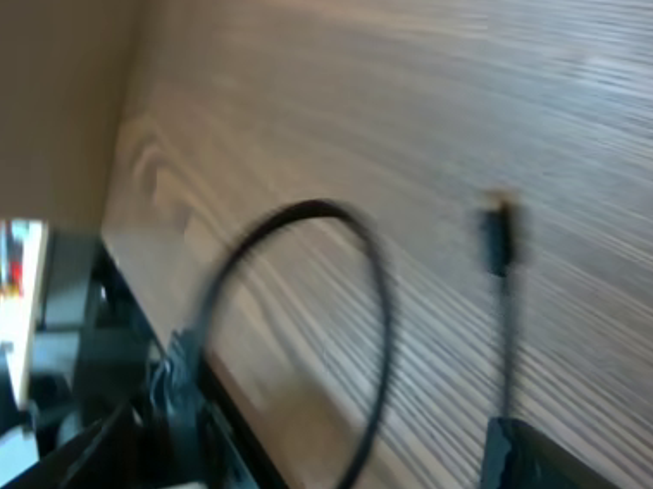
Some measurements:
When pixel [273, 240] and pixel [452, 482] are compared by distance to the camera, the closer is pixel [452, 482].
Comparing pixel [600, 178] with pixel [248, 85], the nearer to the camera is pixel [600, 178].
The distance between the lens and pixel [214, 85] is 59.8 cm.
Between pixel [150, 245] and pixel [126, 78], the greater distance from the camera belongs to pixel [126, 78].
